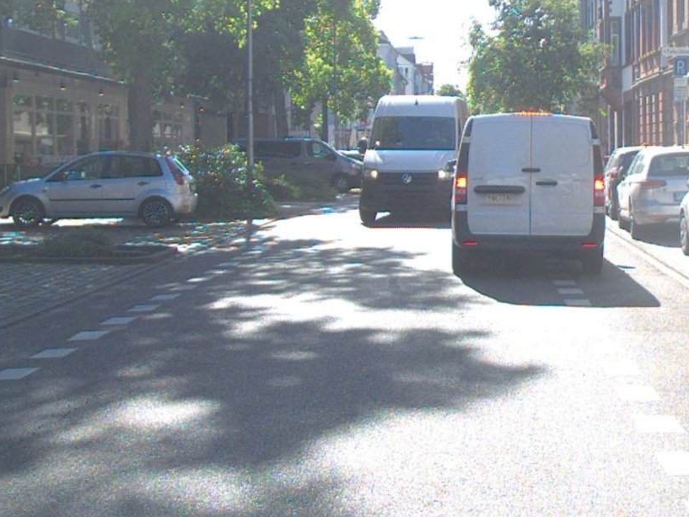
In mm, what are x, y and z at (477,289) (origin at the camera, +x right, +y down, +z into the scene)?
(1448, 326, 14845)

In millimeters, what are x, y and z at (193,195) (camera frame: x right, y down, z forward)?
(-2996, -1218, 27815)

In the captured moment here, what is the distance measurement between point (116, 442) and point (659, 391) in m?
3.45

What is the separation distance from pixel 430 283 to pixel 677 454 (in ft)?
28.3

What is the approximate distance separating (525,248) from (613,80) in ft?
166

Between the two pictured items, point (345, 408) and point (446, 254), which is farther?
point (446, 254)

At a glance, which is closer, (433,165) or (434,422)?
(434,422)

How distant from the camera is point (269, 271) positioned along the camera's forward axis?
17678 millimetres

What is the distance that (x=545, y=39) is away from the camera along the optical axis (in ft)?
174

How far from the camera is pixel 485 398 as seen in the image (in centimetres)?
856

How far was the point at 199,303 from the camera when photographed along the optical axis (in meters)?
14.4

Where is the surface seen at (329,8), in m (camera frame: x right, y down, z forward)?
(-0.64, -9.69, 55.41)

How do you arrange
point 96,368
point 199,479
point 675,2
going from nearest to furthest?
point 199,479 → point 96,368 → point 675,2

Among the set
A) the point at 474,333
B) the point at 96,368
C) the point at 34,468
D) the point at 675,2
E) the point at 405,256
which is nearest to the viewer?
the point at 34,468

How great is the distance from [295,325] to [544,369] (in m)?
3.20

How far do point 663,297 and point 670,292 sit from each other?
470 millimetres

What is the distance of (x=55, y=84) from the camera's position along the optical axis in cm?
4479

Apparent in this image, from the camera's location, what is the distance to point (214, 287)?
52.9 feet

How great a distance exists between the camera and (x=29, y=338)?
1215 centimetres

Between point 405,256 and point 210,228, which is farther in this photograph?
point 210,228

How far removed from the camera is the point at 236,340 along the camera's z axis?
1142 cm

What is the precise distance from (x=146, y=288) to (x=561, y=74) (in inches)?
1542

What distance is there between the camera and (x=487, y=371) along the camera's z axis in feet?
31.3
